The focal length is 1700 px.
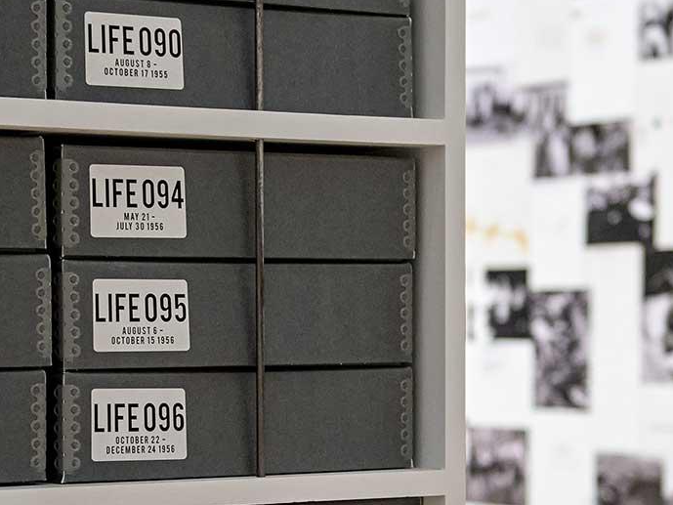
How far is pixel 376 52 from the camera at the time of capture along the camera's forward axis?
1.43m

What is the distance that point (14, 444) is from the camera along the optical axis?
1283mm

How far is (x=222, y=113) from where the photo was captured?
1.34 metres

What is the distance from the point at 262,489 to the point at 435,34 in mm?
409

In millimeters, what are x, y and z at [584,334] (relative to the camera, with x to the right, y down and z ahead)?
(447, 147, 3048)

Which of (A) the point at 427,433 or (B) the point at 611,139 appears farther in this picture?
(B) the point at 611,139

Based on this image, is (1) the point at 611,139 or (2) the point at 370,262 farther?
(1) the point at 611,139

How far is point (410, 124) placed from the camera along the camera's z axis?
4.64 ft

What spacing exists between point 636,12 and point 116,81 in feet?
5.96

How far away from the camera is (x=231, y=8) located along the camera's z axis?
1379 millimetres

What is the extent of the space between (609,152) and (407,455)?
5.53 ft

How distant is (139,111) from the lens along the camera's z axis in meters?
1.31

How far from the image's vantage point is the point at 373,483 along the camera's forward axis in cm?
139

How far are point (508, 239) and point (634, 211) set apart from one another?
32 cm

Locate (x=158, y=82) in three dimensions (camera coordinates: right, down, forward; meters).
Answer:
(-0.14, -0.13, 1.34)

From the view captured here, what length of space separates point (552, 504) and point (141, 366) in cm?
189

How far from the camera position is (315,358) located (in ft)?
4.57

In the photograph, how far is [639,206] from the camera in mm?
2958

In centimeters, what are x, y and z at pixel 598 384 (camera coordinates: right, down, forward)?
(47, 24, 302)

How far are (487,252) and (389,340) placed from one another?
185 centimetres
